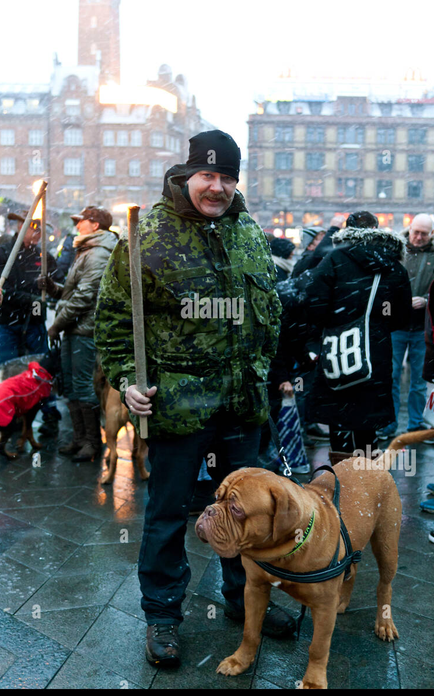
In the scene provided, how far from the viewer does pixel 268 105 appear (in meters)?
57.8

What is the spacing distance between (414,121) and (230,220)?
60.0 metres

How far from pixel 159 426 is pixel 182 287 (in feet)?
1.94

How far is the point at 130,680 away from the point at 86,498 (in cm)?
212

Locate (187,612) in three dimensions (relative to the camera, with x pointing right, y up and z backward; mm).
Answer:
(-146, -1311, -3174)

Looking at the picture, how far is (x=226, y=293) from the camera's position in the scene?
2745 millimetres

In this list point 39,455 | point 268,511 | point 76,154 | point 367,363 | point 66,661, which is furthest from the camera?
point 76,154

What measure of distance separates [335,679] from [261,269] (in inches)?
69.9

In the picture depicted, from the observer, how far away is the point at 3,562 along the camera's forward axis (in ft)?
12.0

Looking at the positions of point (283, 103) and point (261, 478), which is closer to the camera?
point (261, 478)

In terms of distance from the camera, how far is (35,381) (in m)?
5.53

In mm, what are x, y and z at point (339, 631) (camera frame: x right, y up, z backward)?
(581, -1342, -3041)

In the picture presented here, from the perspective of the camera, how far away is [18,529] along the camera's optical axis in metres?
4.11

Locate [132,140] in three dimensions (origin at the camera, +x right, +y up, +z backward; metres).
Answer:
(-7.39, 18.07, -55.09)

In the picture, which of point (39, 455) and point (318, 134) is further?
point (318, 134)

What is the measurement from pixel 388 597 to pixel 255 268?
166 cm

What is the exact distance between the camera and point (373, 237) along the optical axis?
3.91 meters

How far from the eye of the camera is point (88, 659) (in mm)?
2758

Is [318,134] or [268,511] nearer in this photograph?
[268,511]

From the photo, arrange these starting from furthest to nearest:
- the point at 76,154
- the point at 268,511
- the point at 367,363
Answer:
the point at 76,154 → the point at 367,363 → the point at 268,511

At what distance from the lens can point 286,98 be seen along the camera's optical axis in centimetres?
5823

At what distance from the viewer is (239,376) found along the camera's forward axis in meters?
2.77

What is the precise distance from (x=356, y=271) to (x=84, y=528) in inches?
93.8
